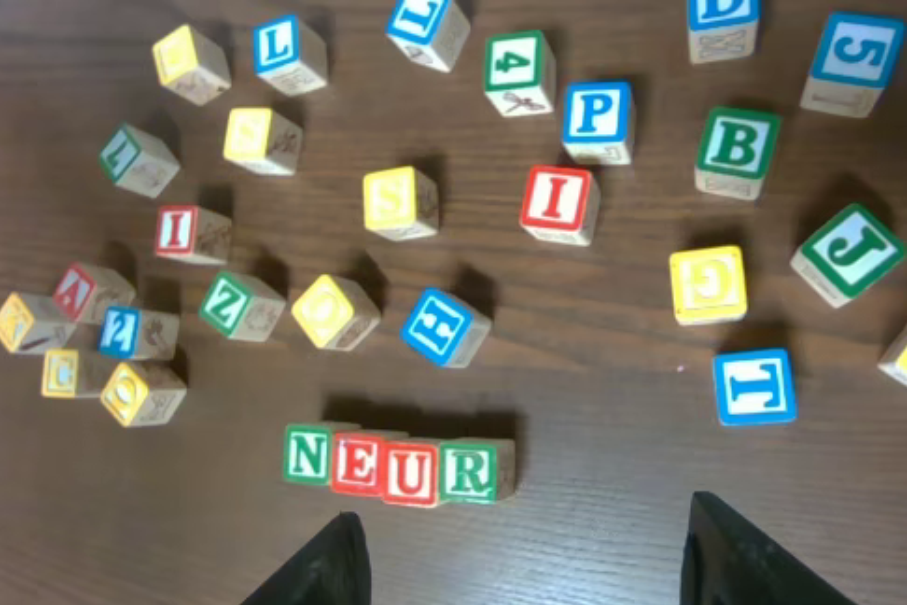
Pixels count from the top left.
Prompt: To push the yellow block at (704, 269) away from the green-faced cube at (853, 251), should I put my hand on the left or right side of the yellow block at (704, 269), as seen from the camera?
Response: right

Prompt: If the photo were cut along a vertical line running between the yellow block at (704, 269) and the green-faced cube at (853, 251), which piece would hold the yellow block at (704, 269), the left or right one?
Response: left

